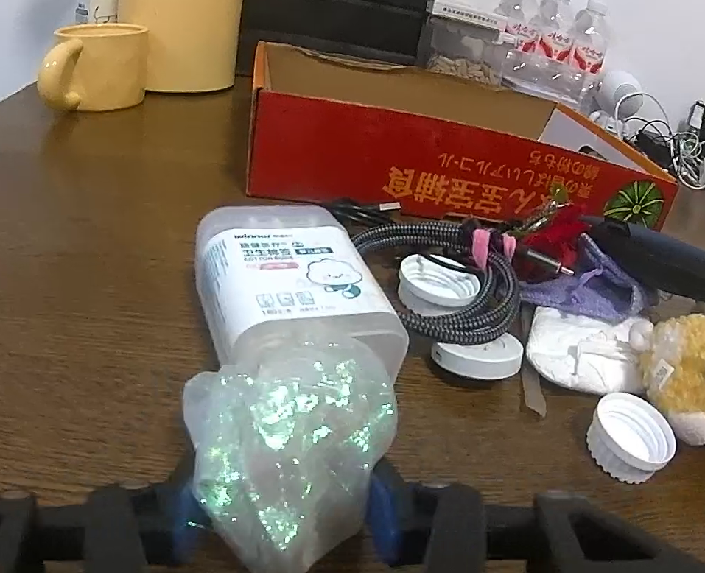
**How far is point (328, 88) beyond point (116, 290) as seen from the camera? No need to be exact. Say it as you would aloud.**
Two hundred eighty-four millimetres

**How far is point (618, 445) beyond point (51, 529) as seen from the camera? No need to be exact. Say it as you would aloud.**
One hundred eleven millimetres

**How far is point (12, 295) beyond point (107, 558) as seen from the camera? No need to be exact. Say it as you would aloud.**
One hundred fifty-one millimetres

